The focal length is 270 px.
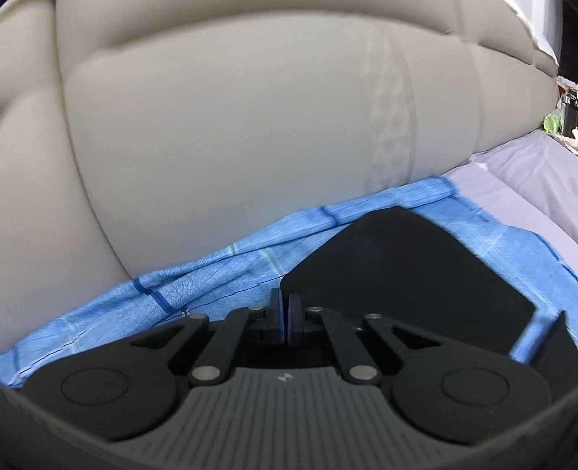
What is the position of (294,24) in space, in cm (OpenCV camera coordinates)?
(0.8, -21.8, 23.0)

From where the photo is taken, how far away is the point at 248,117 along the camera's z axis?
242mm

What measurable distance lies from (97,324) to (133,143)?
0.18m

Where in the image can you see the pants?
(397, 271)

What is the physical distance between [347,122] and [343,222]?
11.1 cm

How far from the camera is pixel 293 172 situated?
277mm

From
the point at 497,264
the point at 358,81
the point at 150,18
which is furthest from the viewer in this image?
the point at 358,81

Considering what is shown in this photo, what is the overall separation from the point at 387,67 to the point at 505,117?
47.1 cm

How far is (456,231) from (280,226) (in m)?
0.20

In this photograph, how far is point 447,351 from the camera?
0.06m

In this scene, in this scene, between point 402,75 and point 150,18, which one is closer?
point 150,18

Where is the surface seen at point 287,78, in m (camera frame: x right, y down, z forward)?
(0.000, -0.148, 0.240)

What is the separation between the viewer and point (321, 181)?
11.47 inches

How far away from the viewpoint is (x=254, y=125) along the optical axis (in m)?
0.25

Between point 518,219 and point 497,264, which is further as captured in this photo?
point 518,219

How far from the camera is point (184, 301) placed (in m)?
0.23

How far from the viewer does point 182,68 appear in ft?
0.69

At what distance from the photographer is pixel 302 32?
0.23m
